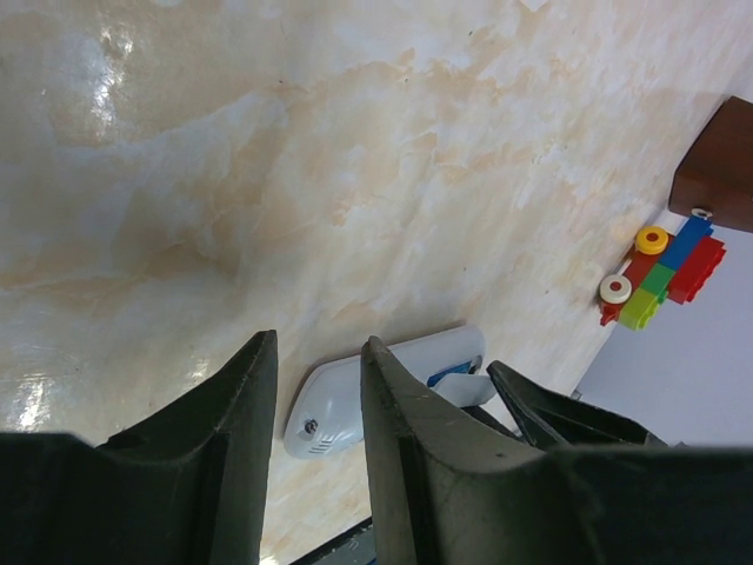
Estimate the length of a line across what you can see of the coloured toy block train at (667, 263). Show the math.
True size ≈ 14.1 cm
Opposite edges: (623, 322), (706, 213)
Size in pixels = sqrt((706 - 623)^2 + (322 - 213)^2) = 137 px
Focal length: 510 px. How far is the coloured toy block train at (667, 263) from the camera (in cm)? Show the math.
Depth = focal length * true size / size in pixels = 510 * 14.1 / 137 = 52.5 cm
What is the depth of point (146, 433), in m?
0.08
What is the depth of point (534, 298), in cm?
37.7
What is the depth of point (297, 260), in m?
0.17
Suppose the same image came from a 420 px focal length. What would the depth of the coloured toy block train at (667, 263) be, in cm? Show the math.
Depth = focal length * true size / size in pixels = 420 * 14.1 / 137 = 43.2 cm
